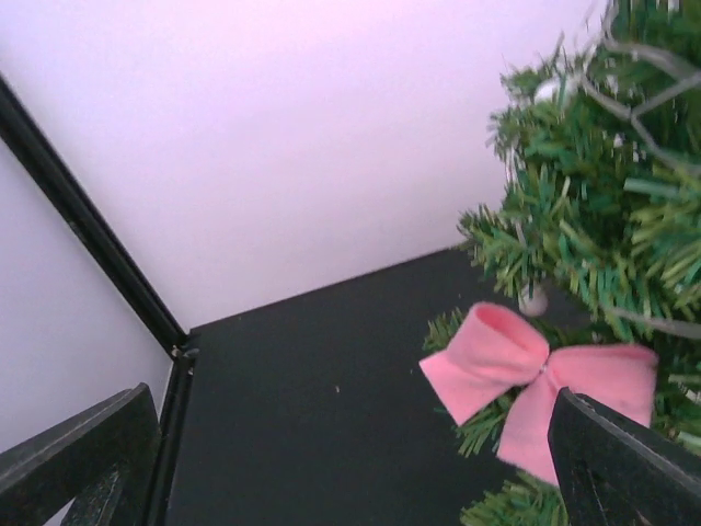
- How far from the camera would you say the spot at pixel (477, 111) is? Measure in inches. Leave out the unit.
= 21.9
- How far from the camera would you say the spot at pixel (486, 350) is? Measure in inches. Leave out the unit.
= 8.7
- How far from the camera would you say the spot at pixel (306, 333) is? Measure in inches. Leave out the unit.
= 23.2
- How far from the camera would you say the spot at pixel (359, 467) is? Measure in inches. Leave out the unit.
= 16.2
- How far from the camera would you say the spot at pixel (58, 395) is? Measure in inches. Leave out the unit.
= 17.1
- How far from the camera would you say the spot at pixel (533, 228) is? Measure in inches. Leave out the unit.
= 6.9
